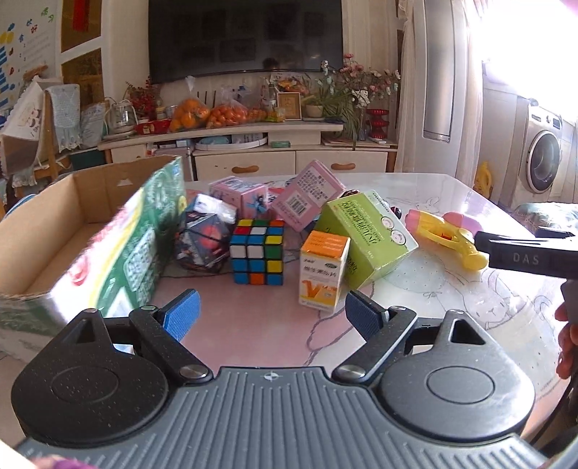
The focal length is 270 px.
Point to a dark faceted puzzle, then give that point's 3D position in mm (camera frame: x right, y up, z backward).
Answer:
(203, 239), at (-67, -9, -248)

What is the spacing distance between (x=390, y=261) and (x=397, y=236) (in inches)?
1.13

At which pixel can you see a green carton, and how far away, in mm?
(368, 239), 228 mm

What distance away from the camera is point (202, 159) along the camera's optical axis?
1318 millimetres

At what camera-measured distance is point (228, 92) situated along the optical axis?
3.951 feet

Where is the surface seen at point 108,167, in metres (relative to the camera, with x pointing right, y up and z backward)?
(-0.253, 0.095, -0.348)

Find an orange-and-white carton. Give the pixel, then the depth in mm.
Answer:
[322, 276], 212 mm

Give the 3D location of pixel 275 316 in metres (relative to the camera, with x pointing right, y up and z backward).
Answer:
(0.000, -0.075, -0.226)

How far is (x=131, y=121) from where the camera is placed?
130.1 cm

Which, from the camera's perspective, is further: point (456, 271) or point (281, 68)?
point (281, 68)

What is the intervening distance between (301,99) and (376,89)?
0.425 m

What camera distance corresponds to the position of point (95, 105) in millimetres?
1325

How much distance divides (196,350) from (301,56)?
61.24 inches

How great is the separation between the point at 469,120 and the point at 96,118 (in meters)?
2.159

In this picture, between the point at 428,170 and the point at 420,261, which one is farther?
the point at 428,170

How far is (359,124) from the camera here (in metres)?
1.353

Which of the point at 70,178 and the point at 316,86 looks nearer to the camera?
the point at 70,178

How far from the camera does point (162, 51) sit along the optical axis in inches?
48.25

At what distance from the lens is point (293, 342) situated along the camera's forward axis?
20.1 cm

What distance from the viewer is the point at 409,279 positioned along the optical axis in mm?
258

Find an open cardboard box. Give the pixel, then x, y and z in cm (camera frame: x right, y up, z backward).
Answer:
(72, 231), at (-32.9, -0.2, -35.1)
